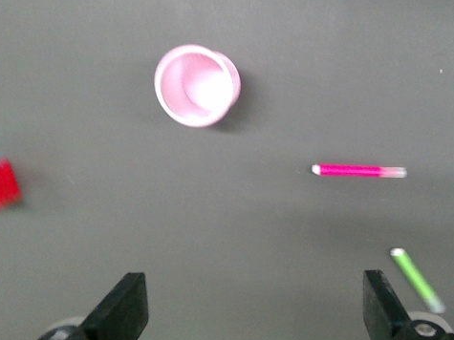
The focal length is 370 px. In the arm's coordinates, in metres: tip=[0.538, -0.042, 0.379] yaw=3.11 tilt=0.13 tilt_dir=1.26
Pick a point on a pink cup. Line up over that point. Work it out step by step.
Pink cup: at (197, 82)
Where the gripper would land: (282, 143)
Error right in the picture ≈ -0.117 m
Error up in the picture ≈ 0.090 m
Picture right, in the arm's axes = (cos(yaw), sin(yaw)) = (cos(3.11), sin(3.11)) = (-1.000, 0.032)
Picture up, in the arm's axes = (-sin(yaw), cos(yaw)) = (-0.032, -1.000)
Move = error right × picture right + error up × picture up = -0.117 × (-1.000, 0.032) + 0.090 × (-0.032, -1.000) = (0.114, -0.094) m
New position = tip + move = (0.538, -0.042) + (0.114, -0.094) = (0.652, -0.136) m
Length of the move = √(0.114² + (-0.094)²) = 0.148 m
Lined up before the move (within 0.02 m)? 0.148 ≥ 0.02, so no
